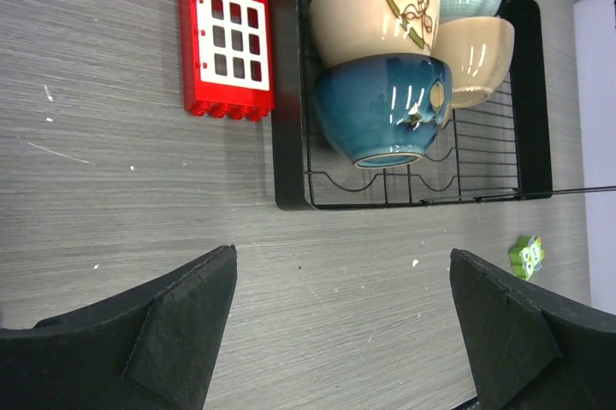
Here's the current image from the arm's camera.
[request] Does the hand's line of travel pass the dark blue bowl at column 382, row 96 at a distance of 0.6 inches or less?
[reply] No
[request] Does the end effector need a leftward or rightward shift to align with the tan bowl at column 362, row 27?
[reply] Right
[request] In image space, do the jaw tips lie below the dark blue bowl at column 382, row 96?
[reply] Yes
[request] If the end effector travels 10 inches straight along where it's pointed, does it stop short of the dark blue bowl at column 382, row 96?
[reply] No
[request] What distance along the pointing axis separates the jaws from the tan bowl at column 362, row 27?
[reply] 8.0 inches
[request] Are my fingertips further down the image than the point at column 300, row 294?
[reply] No
